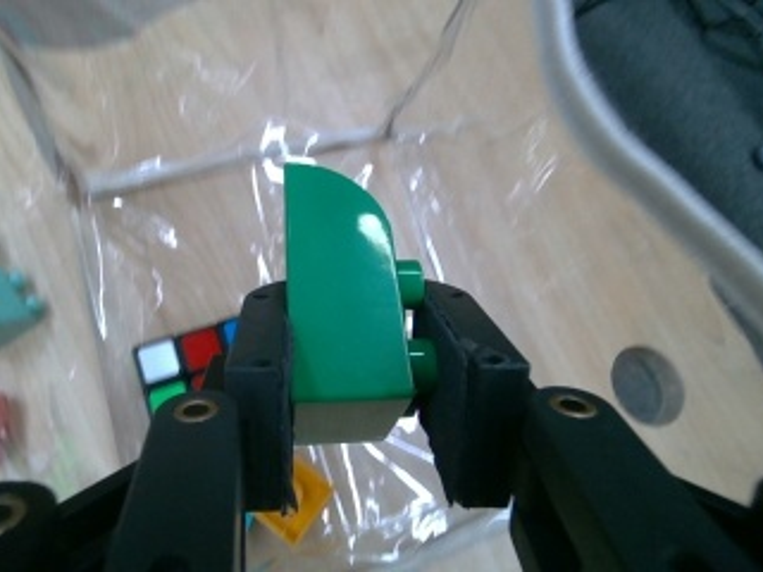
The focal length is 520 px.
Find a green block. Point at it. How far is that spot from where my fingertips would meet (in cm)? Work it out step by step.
Where the fingertips would meet: at (352, 316), depth ~ 11.2 cm
Green block: at (351, 384), depth ~ 8.4 cm
Ahead = object depth - fingertip depth = 8.4 - 11.2 = -2.8 cm
Right of the fingertips ~ -0.2 cm
Down from the fingertips ~ 0.9 cm
Distance = sqrt(ahead**2 + right**2 + down**2) = sqrt((-2.8)**2 + (-0.2)**2 + 0.9**2) = 2.9 cm
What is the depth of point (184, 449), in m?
0.06
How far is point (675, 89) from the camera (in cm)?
130.2
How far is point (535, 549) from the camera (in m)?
0.07
